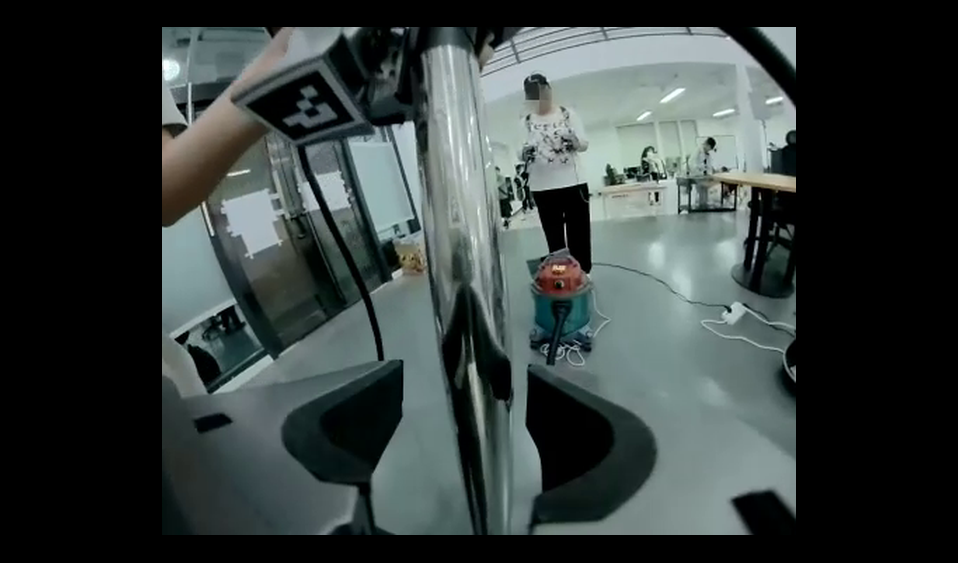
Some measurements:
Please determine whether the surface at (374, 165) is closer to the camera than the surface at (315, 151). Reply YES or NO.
NO.
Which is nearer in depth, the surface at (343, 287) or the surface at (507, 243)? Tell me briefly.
The surface at (343, 287), by the look of it.
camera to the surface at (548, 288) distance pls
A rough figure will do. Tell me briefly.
Estimated at 1.0 metres.
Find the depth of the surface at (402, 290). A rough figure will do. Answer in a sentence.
Its depth is about 2.4 metres.
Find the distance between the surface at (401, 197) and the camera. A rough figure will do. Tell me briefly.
3.0 metres from the camera.
